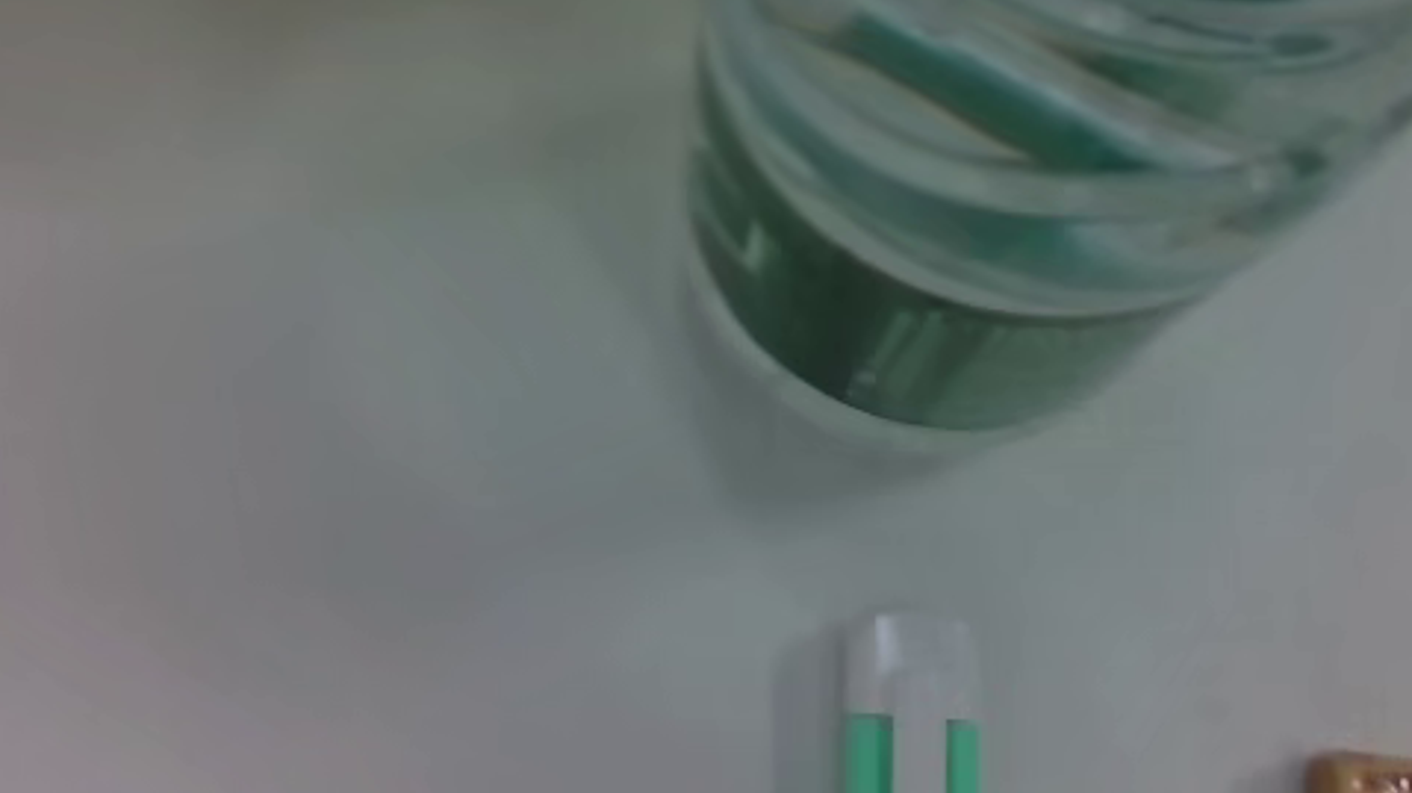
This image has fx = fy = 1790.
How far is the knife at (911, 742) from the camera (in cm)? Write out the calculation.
True size ≈ 1.6 cm
Edges: (844, 742), (977, 742)
Size in the image = 977 - 844 = 133 px
Depth = focal length * true size / size in the image = 1790 * 1.6 / 133 = 21.5 cm
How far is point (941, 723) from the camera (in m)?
0.216
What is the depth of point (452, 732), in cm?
21.9
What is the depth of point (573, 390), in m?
0.232
